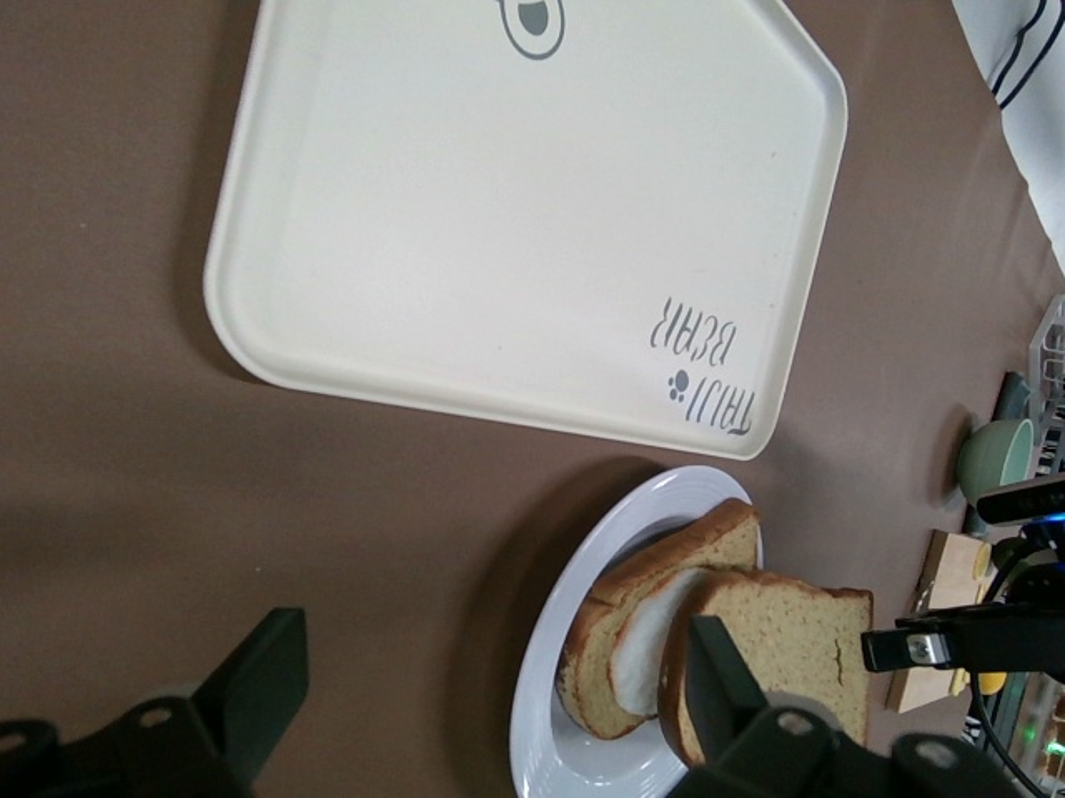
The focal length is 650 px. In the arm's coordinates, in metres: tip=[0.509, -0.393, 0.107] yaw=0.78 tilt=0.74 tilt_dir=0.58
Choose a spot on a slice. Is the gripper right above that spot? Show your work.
Slice: pixel (796, 630)
Going straight down, the gripper lands at: (315, 524)
Gap right in the picture ~ 0.237 m
Gap up in the picture ~ -0.113 m
Picture right, in the arm's axes = (cos(yaw), sin(yaw)) = (cos(0.78), sin(0.78)) = (0.711, 0.703)
Picture up, in the arm's axes = (-sin(yaw), cos(yaw)) = (-0.703, 0.711)
Move = gap right * picture right + gap up * picture up = 0.237 * (0.711, 0.703) + (-0.113) * (-0.703, 0.711) = (0.248, 0.086) m
Goal = tip + move = (0.509, -0.393) + (0.248, 0.086) = (0.757, -0.307) m
Distance to move = sqrt(0.248**2 + 0.086**2) = 0.262 m
Lined up (within 0.02 m)? 0.262 >= 0.02, so no
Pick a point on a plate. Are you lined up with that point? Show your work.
Plate: pixel (556, 760)
Going straight down, the gripper lands at: (315, 524)
Gap right in the picture ~ 0.101 m
Gap up in the picture ~ -0.154 m
Picture right, in the arm's axes = (cos(yaw), sin(yaw)) = (cos(0.78), sin(0.78)) = (0.711, 0.703)
Picture up, in the arm's axes = (-sin(yaw), cos(yaw)) = (-0.703, 0.711)
Move = gap right * picture right + gap up * picture up = 0.101 * (0.711, 0.703) + (-0.154) * (-0.703, 0.711) = (0.180, -0.038) m
Goal = tip + move = (0.509, -0.393) + (0.180, -0.038) = (0.689, -0.431) m
Distance to move = sqrt(0.180**2 + (-0.038)**2) = 0.184 m
Lined up (within 0.02 m)? 0.184 >= 0.02, so no
